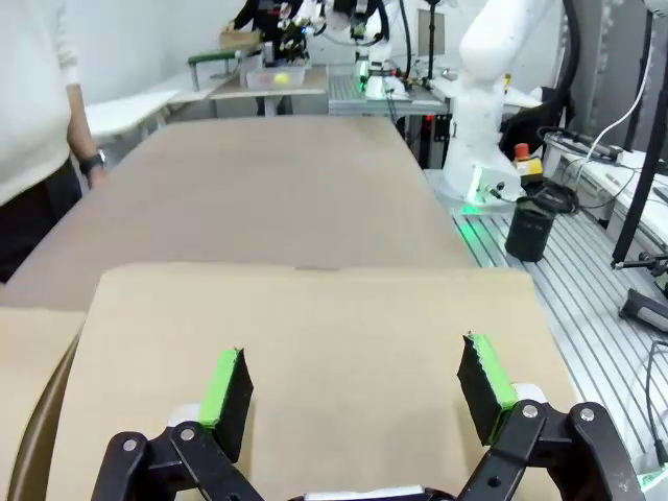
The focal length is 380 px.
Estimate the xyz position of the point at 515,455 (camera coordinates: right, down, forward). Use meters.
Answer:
(0.041, 0.045, 0.070)

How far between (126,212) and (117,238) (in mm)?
75

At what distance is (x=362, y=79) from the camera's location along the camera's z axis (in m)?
1.916

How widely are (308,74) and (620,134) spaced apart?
7.847ft

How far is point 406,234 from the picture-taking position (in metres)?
0.463

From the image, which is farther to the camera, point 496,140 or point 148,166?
point 496,140

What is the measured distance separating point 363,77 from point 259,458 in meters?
2.077

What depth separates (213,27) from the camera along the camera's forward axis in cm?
251.7

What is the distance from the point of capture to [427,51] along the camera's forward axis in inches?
80.36

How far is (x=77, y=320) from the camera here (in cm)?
20.6

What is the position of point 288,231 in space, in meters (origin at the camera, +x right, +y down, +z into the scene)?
(-0.056, -0.031, 0.466)

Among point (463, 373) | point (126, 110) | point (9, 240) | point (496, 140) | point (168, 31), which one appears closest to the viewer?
point (463, 373)

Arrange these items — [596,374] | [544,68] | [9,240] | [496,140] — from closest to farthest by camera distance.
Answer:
[596,374], [9,240], [496,140], [544,68]

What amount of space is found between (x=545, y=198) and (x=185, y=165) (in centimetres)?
81.9

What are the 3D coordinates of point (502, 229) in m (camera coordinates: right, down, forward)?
(0.356, -0.057, 0.746)

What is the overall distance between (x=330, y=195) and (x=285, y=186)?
0.254ft

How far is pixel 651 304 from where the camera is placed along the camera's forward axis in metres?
0.481

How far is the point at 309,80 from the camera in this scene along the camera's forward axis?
1.793 m

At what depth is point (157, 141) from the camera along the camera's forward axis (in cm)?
77.6

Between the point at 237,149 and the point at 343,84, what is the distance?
5.146 ft

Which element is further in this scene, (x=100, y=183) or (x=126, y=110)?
(x=126, y=110)

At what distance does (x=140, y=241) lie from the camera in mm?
444

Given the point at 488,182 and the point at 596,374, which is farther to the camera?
the point at 488,182
